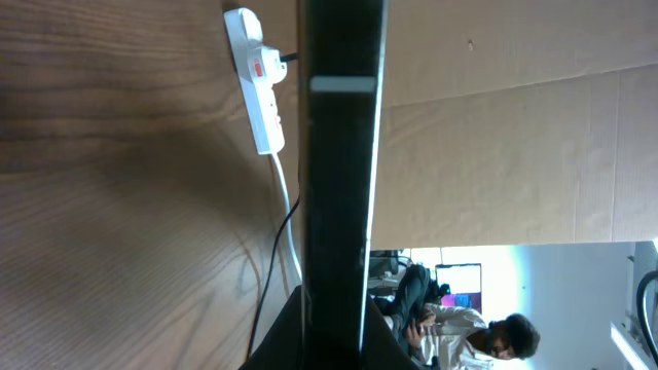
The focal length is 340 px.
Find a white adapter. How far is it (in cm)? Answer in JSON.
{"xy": [261, 67], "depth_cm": 45.3}
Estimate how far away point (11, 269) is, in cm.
20.4
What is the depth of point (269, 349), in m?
0.06
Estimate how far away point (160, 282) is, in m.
0.31
